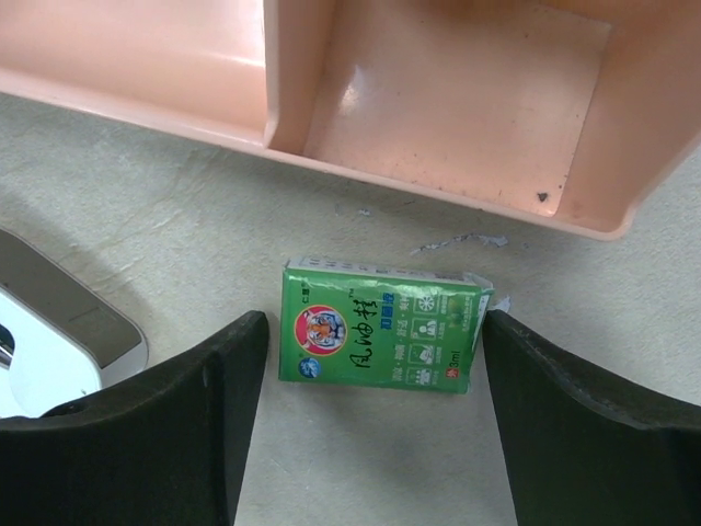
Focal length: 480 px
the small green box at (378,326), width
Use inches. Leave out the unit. 1.3
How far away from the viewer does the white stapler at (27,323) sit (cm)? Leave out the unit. 12.5
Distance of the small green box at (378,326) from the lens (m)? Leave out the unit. 0.134
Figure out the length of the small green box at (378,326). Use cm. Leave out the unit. 5.6
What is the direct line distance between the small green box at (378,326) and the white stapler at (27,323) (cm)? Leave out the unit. 9.4
